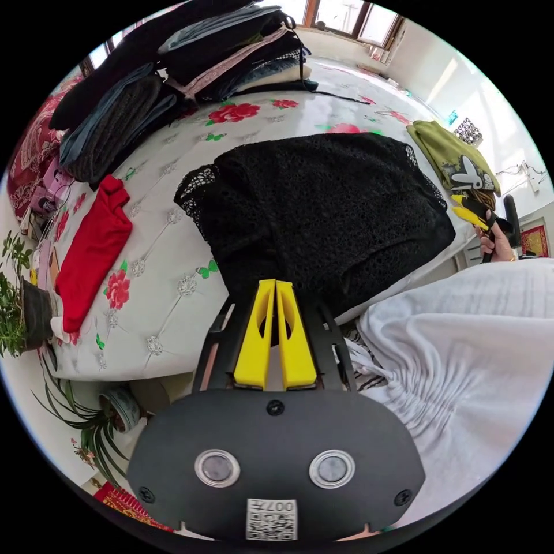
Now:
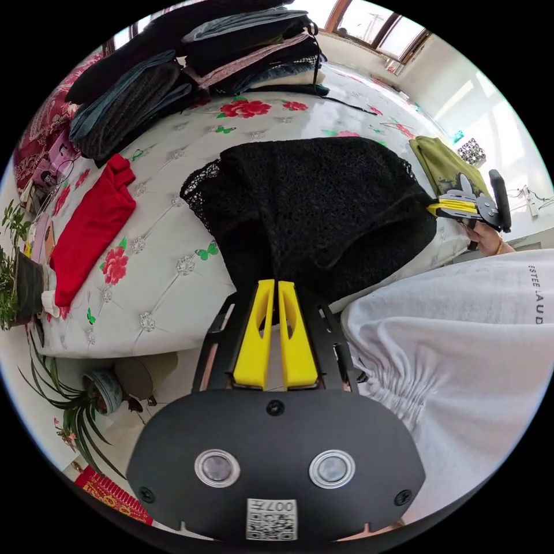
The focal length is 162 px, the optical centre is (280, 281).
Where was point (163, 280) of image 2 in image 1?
[166, 303]
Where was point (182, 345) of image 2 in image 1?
[191, 366]
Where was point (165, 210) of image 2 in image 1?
[162, 228]
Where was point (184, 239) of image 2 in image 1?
[183, 257]
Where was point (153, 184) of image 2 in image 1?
[148, 203]
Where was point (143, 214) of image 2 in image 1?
[141, 235]
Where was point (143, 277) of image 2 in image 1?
[146, 300]
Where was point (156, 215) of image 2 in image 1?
[153, 235]
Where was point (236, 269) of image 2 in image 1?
[240, 286]
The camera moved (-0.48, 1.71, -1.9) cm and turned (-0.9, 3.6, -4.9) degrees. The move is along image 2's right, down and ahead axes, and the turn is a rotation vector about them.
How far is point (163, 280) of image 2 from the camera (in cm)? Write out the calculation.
Same point in image 1: (166, 303)
Lens distortion: too large to triangulate
Depth by eye ≈ 24.3 cm
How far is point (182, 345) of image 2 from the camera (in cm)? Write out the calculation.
Same point in image 1: (191, 366)
Lens distortion: too large to triangulate
Depth by eye ≈ 25.0 cm
